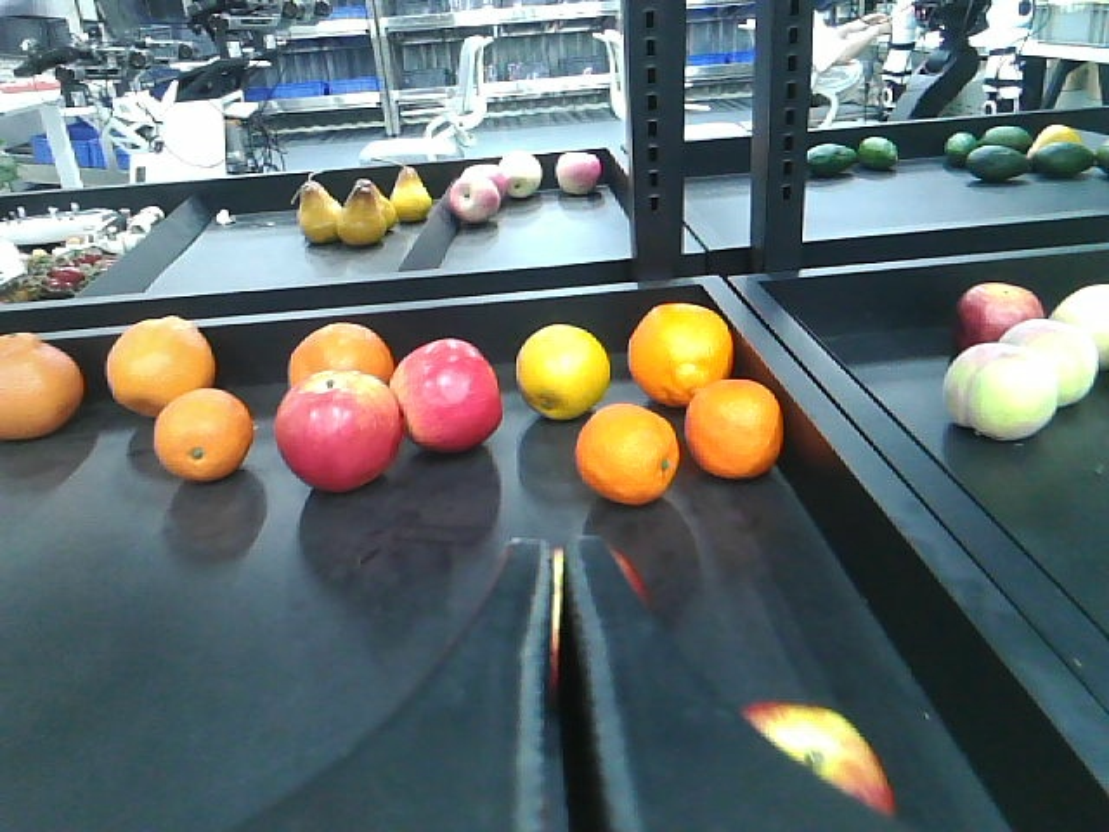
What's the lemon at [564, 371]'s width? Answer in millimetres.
~81 millimeters.

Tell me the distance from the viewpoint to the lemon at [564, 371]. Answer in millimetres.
~734 millimeters.

